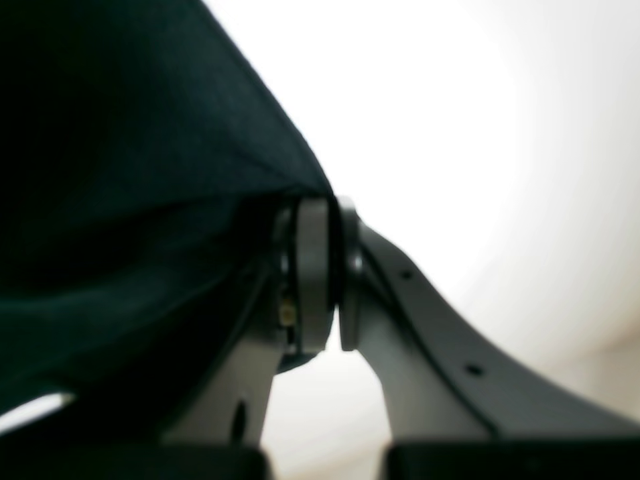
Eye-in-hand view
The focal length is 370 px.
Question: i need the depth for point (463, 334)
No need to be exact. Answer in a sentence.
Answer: In this image, the depth of point (463, 334) is roughly 6 cm.

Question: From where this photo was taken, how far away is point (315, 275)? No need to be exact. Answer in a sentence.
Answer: Seen from the camera, point (315, 275) lies at a depth of 10 cm.

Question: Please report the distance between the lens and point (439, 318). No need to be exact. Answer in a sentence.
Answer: In this image, the depth of point (439, 318) is roughly 7 cm.

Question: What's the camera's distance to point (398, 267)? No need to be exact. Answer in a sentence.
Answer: Point (398, 267) sits 9 cm from the camera.

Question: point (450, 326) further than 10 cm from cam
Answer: No

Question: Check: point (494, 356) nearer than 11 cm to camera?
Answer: Yes

